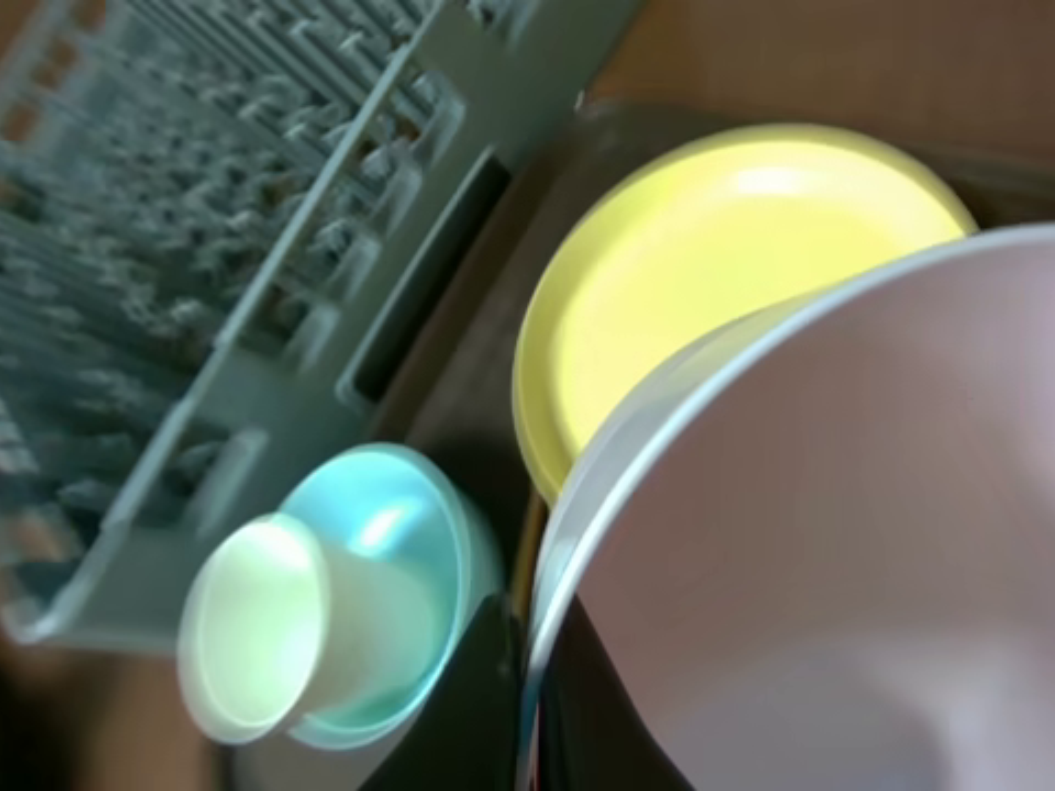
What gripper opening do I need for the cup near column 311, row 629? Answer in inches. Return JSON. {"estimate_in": 3.7}
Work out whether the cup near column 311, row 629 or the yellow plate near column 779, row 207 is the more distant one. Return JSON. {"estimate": "yellow plate"}
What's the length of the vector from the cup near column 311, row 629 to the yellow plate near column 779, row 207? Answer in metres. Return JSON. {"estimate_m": 0.250}
